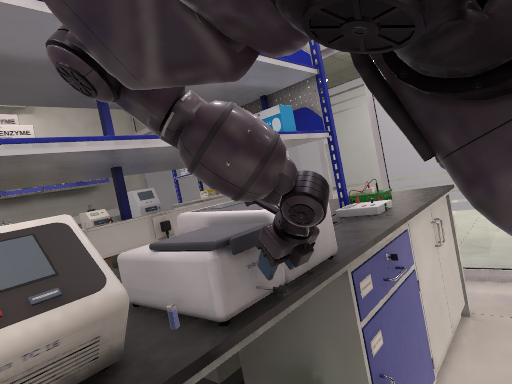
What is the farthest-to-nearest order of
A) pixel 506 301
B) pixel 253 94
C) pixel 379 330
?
pixel 506 301 > pixel 253 94 > pixel 379 330

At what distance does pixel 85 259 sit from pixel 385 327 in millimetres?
946

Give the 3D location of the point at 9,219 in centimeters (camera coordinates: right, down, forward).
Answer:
(-294.8, 32.9, 392.9)

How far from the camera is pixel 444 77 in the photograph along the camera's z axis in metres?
0.20

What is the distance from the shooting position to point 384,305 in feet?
3.54

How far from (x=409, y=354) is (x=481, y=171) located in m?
1.20

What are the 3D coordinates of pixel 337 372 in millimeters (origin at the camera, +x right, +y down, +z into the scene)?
(250, 553, 1006)

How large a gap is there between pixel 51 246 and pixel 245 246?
312 millimetres

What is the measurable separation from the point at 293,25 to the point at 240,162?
252mm

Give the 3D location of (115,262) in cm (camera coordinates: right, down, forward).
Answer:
(-57.7, 28.9, 134.8)

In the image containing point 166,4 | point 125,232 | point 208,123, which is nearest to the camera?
point 166,4

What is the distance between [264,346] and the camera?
1198 mm

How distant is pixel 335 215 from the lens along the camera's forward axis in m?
1.62

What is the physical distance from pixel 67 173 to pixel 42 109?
158.17 inches

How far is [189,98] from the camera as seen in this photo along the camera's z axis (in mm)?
452

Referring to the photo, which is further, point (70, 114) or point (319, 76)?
point (70, 114)

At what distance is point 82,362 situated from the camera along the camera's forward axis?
44.9cm

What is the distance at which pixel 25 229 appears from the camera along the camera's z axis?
1.655 feet

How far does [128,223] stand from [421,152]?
3.607 feet

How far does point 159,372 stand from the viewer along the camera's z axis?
0.47 m

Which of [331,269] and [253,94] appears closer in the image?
[331,269]

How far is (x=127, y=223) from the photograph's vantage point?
1.18 meters

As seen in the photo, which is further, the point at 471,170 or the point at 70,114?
the point at 70,114
